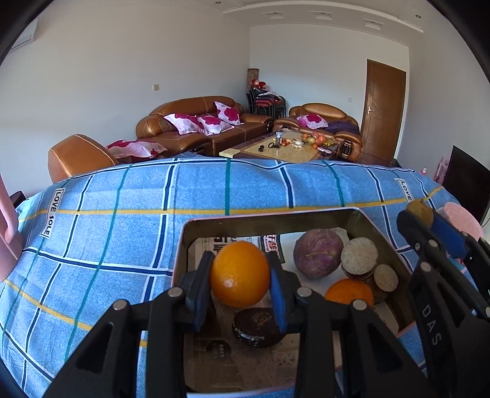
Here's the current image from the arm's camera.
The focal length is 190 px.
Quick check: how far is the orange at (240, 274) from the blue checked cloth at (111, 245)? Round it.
It's about 20 centimeters.
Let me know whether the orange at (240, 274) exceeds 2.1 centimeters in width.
Yep
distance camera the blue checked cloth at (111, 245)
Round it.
Estimated at 20 centimeters.
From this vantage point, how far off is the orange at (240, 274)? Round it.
Depth: 9 centimeters.
